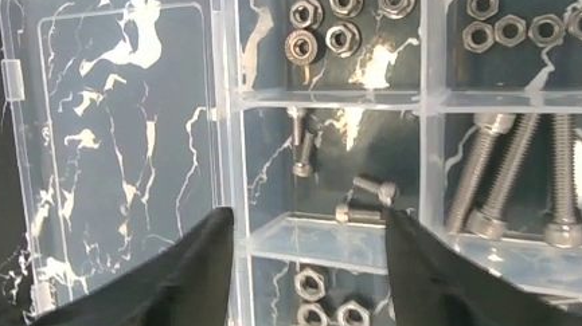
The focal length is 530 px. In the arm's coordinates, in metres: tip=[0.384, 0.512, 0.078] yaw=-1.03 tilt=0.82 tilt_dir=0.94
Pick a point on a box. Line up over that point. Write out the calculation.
Box: pixel (155, 90)
Going straight down, the gripper lands at: (368, 182)
Error right in the picture ≈ -0.099 m
Error up in the picture ≈ 0.036 m
Picture right, in the arm's axes = (cos(yaw), sin(yaw)) = (cos(-1.03), sin(-1.03)) = (0.515, -0.857)
Picture up, in the arm's axes = (-sin(yaw), cos(yaw)) = (0.857, 0.515)
Move = error right · picture right + error up · picture up = -0.099 · (0.515, -0.857) + 0.036 · (0.857, 0.515) = (-0.020, 0.103) m
New position = tip + move = (0.384, 0.512) + (-0.020, 0.103) = (0.364, 0.615) m
Length of the move = √((-0.020)² + 0.103²) = 0.105 m
Lined up to begin with (within 0.02 m)? 0.105 ≥ 0.02, so no
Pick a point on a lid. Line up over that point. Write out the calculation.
Lid: pixel (110, 90)
Going straight down, the gripper lands at: (368, 182)
Error right in the picture ≈ -0.124 m
Error up in the picture ≈ 0.037 m
Picture right, in the arm's axes = (cos(yaw), sin(yaw)) = (cos(-1.03), sin(-1.03)) = (0.515, -0.857)
Picture up, in the arm's axes = (-sin(yaw), cos(yaw)) = (0.857, 0.515)
Move = error right · picture right + error up · picture up = -0.124 · (0.515, -0.857) + 0.037 · (0.857, 0.515) = (-0.032, 0.125) m
New position = tip + move = (0.384, 0.512) + (-0.032, 0.125) = (0.352, 0.637) m
Length of the move = √((-0.032)² + 0.125²) = 0.129 m
Lined up to begin with (within 0.02 m)? 0.129 ≥ 0.02, so no
